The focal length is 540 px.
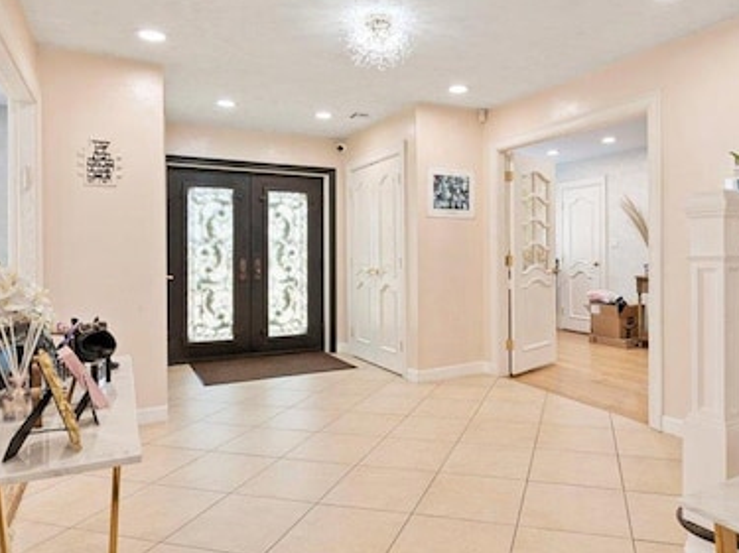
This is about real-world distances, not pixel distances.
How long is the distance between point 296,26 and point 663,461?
317cm

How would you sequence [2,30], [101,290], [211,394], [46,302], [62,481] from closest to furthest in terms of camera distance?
[46,302] → [2,30] → [62,481] → [101,290] → [211,394]

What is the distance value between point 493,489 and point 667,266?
1769 mm

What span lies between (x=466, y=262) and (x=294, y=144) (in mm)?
2488

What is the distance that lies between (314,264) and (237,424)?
2872 millimetres

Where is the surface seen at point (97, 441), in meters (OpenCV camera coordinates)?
(-0.61, 0.38, 1.34)

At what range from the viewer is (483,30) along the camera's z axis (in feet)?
9.92

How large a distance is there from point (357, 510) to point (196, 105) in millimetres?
3792

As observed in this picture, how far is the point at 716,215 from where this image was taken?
1660 millimetres

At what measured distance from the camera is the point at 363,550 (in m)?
2.15

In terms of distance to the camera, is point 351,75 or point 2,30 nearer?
point 2,30

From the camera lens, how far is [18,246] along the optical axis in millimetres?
3273

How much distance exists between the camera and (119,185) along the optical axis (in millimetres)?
3693

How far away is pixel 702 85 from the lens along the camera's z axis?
2.91 metres

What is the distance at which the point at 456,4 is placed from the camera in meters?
2.71

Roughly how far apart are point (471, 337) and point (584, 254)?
323 cm

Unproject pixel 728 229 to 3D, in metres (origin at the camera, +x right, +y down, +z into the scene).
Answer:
(1.20, -0.16, 1.65)

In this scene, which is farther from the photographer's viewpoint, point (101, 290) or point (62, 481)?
point (101, 290)

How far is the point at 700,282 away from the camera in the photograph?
5.74ft

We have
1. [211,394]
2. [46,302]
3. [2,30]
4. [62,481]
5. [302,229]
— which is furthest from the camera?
[302,229]

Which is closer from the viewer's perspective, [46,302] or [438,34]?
[46,302]

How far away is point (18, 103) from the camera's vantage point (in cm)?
330

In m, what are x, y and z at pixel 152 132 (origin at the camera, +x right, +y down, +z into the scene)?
(-1.42, -0.97, 3.76)
